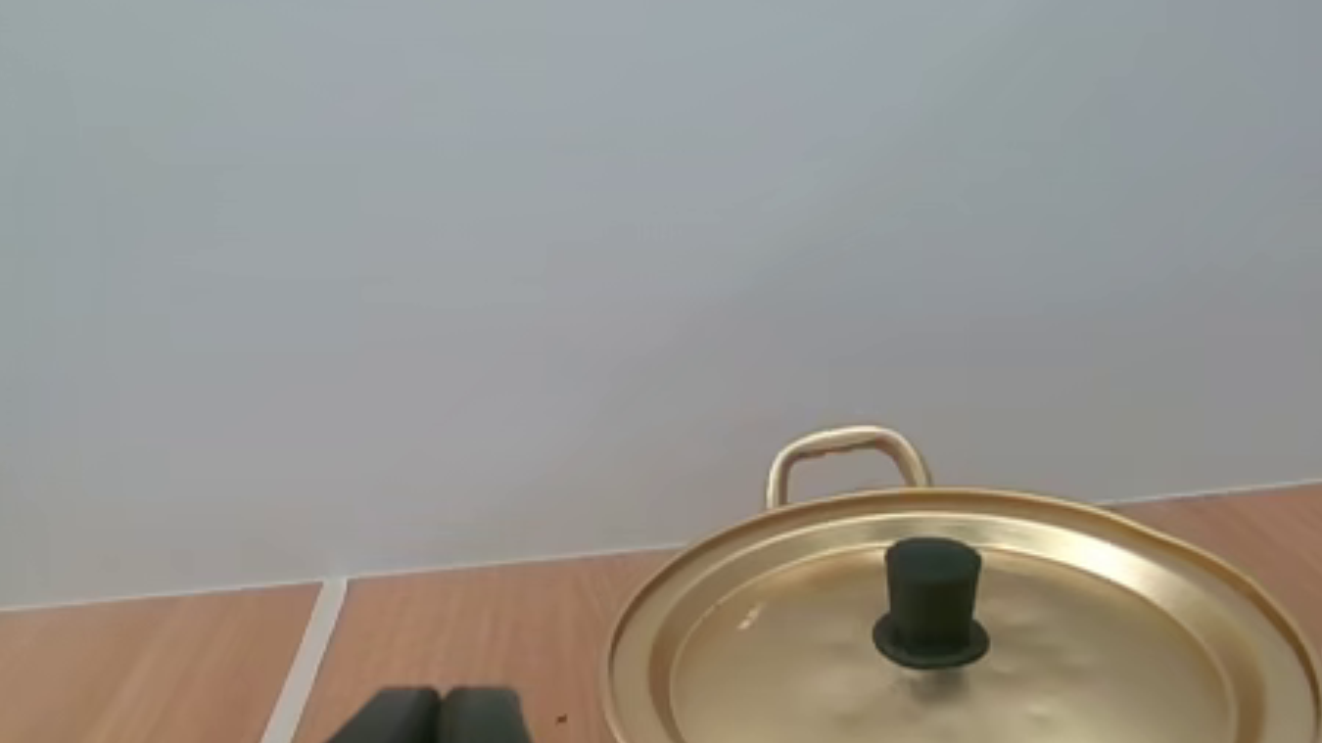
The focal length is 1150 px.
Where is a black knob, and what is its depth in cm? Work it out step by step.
Pixel: (929, 629)
Edge pixels: (931, 538), (931, 668)
Size in the image = 668 - 538 = 130 px
Actual size ~ 3.1 cm
Distance from the camera = focal length * actual size / size in the image = 1150 * 3.1 / 130 = 27.4 cm
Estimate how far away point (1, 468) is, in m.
0.50
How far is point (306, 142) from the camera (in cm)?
43.9
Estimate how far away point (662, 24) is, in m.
0.42
